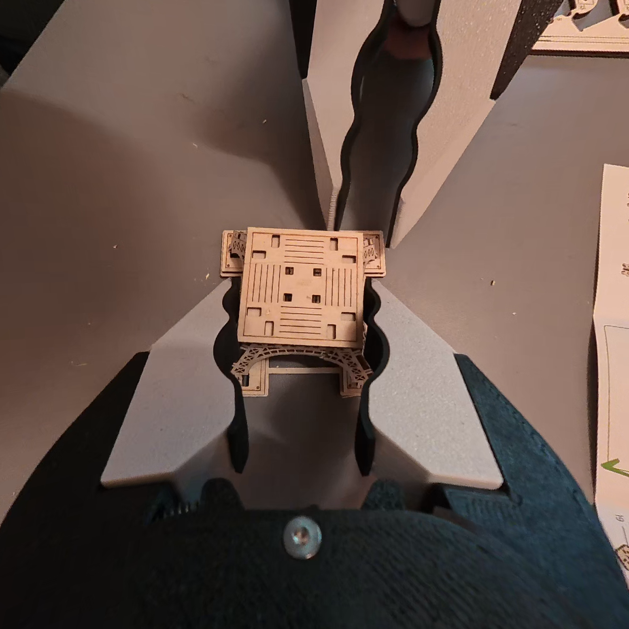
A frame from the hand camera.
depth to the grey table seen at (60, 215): 17cm
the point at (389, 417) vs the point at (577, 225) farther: the point at (577, 225)
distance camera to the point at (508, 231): 18cm
